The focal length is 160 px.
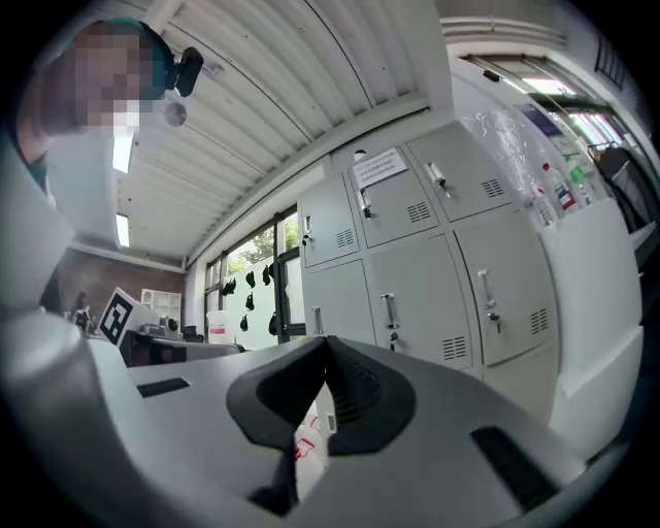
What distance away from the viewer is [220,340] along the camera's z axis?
4.421 feet

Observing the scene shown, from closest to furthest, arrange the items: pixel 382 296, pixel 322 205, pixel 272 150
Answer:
pixel 382 296 → pixel 322 205 → pixel 272 150

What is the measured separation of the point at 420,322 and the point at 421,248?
0.773 ft

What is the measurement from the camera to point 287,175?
5.381 feet

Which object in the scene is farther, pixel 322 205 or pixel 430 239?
pixel 322 205

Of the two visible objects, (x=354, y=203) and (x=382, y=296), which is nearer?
(x=382, y=296)

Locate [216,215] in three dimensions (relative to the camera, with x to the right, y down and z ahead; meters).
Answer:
(-1.945, -0.767, 2.269)

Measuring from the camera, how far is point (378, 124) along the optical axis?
3.821 feet

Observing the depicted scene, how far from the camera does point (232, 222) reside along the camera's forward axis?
2246mm

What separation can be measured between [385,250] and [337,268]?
196 millimetres

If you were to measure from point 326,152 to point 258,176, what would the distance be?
38.37 inches

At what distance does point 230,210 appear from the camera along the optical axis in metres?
2.185

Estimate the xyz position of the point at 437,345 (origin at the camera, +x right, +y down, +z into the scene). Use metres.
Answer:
(0.323, 0.258, 0.371)

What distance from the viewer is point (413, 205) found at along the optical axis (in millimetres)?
500

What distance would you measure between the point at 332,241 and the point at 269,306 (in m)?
1.601

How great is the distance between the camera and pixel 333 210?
26.84 inches

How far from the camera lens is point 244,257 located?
247.3cm
